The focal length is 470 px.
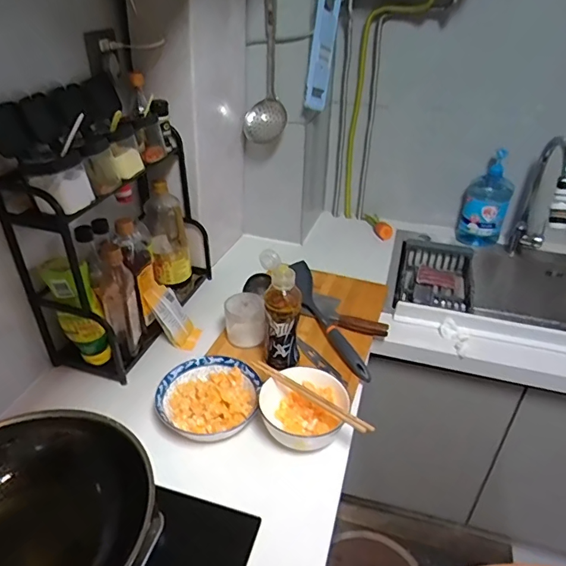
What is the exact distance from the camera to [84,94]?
2.753ft

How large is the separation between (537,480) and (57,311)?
1211 millimetres

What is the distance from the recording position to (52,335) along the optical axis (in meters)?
0.886

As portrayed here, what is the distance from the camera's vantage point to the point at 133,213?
1073 millimetres

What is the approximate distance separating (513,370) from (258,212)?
74.4cm

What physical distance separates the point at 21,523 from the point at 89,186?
1.577 ft

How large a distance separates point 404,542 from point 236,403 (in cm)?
94.5

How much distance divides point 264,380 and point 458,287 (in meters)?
0.727

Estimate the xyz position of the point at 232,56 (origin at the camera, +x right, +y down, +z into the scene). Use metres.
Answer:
(-0.115, -0.513, 1.055)

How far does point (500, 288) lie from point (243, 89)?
907 mm

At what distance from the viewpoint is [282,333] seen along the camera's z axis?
83.7 cm

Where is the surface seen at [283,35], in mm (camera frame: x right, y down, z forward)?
(2, -549, 1036)

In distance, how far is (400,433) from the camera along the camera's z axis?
1240 millimetres

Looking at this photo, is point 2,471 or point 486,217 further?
point 486,217

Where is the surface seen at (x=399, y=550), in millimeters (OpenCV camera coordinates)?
(349, 801, 1392)

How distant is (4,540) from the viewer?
1.766 ft

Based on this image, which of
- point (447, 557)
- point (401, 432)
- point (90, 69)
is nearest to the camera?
point (90, 69)

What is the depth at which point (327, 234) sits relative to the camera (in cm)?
149.8

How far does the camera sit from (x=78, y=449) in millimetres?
602

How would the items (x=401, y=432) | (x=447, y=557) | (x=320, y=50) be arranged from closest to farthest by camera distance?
(x=320, y=50) < (x=401, y=432) < (x=447, y=557)

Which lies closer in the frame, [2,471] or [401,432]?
[2,471]

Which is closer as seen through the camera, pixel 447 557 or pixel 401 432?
pixel 401 432

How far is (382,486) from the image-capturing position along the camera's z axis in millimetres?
1380
